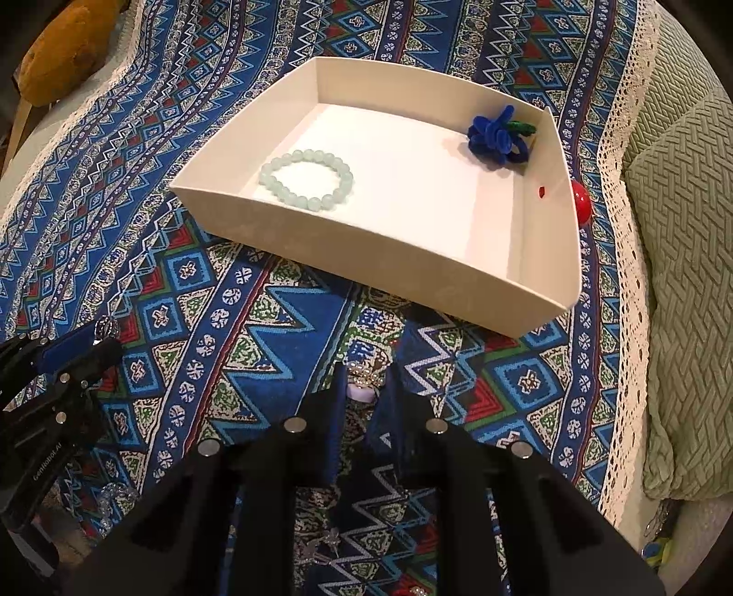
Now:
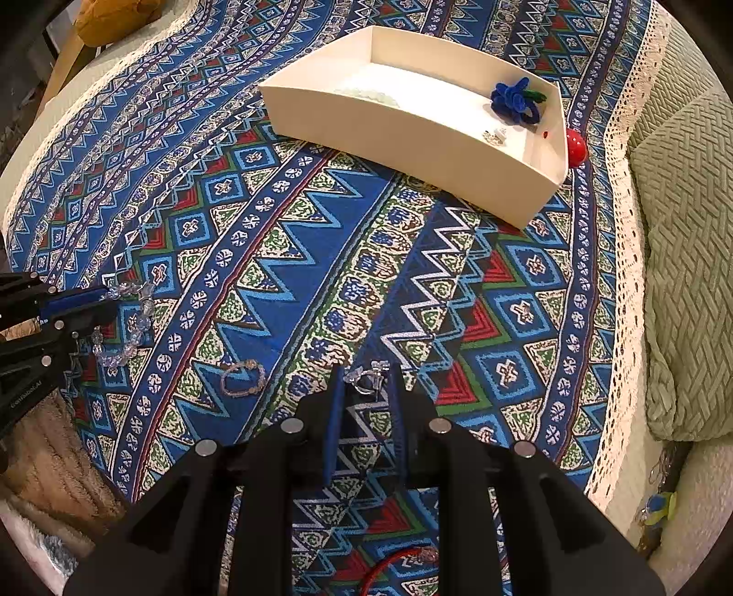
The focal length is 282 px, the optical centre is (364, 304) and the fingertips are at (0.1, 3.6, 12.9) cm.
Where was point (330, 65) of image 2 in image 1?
[270, 111]
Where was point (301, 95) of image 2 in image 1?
[216, 196]
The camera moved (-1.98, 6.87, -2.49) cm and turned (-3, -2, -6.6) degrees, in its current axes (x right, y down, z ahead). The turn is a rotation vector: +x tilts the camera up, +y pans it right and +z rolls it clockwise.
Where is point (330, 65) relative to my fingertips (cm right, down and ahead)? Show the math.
Match in image 1: (270, 111)
Lens distortion: too large to triangulate
Depth by eye ≈ 18.2 cm
Right of the camera ≈ -3.0 cm
Down from the camera ≈ -21.4 cm
From the fingertips = (right, down, depth) - fingertips = (-3.0, -21.4, 18.2) - (0.1, 3.6, 12.9) = (-3.1, -25.0, 5.3) cm
If I closed now, would that point be between the fingertips? no
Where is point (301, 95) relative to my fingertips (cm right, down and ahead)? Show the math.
Match in image 1: (216, 196)
Lens distortion: too large to triangulate
Depth by eye ≈ 13.9 cm
Right of the camera ≈ -4.0 cm
Down from the camera ≈ -13.3 cm
From the fingertips = (right, down, depth) - fingertips = (-4.0, -13.3, 13.9) - (0.1, 3.6, 12.9) = (-4.1, -16.9, 1.0) cm
If I closed now, would that point be between the fingertips? no
